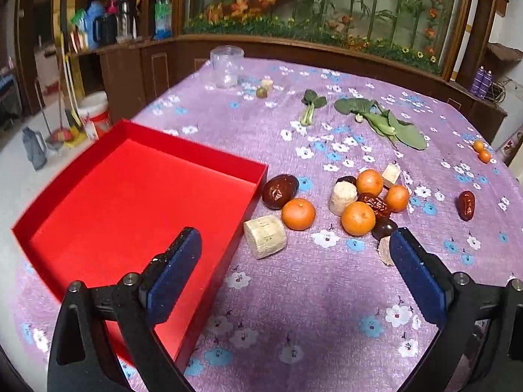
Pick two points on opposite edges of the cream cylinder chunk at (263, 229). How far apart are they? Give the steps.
Actual span ≈ 3.6 cm
Endpoints: (259, 216), (272, 254)
Span in the image = √((272 - 259)² + (254 - 216)²) = 40 px
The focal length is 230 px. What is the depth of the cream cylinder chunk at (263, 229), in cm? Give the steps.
Depth = focal length × actual span / span in the image = 230 × 3.6 / 40 = 20.7 cm
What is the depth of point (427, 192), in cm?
30.5
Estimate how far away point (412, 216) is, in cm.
26.8
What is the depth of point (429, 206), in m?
0.28
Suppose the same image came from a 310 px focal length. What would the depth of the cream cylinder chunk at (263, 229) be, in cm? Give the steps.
Depth = focal length × actual span / span in the image = 310 × 3.6 / 40 = 27.9 cm
